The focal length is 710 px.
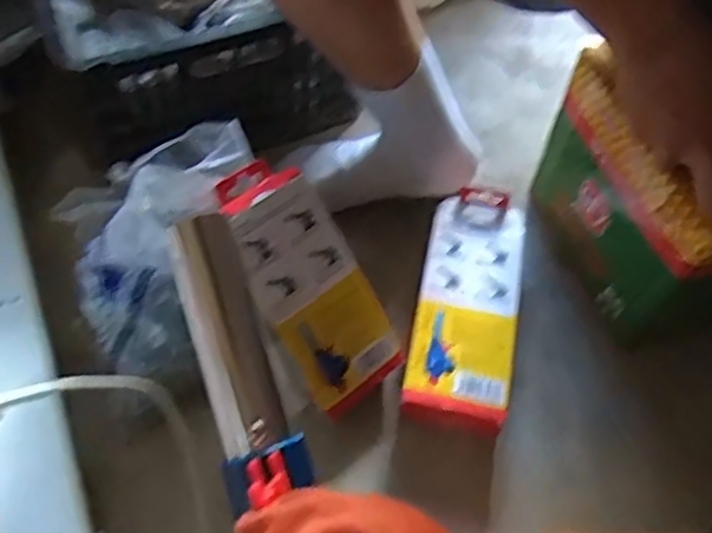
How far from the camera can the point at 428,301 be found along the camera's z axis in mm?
643

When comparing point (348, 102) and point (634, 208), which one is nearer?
point (634, 208)

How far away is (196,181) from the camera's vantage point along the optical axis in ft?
1.80

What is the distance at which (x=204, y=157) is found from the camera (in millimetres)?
593

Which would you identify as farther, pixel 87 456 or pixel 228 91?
pixel 228 91

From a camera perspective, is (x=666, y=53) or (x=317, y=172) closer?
(x=666, y=53)

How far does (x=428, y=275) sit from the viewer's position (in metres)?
0.65

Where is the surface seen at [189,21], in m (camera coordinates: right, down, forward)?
(-0.165, -0.243, 0.681)

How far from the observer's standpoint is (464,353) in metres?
0.62

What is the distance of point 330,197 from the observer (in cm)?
70.9

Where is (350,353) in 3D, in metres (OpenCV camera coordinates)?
(-0.005, 0.071, 0.603)

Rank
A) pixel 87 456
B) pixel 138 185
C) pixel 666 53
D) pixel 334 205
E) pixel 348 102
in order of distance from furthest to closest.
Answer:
1. pixel 348 102
2. pixel 334 205
3. pixel 87 456
4. pixel 138 185
5. pixel 666 53

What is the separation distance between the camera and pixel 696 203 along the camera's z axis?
51.9 centimetres

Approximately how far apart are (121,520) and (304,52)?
46.1 centimetres

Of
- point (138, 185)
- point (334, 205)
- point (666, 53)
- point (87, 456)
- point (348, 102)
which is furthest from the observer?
point (348, 102)

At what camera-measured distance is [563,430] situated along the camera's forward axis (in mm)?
657

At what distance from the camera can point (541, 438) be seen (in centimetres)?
65.6

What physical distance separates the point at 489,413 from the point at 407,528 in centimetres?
47.6

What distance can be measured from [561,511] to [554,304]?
0.604ft

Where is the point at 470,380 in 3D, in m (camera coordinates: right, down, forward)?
(0.096, 0.094, 0.610)

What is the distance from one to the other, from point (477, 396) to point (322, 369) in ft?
0.43

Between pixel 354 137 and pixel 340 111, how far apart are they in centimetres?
7.0

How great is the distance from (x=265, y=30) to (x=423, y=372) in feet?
1.10
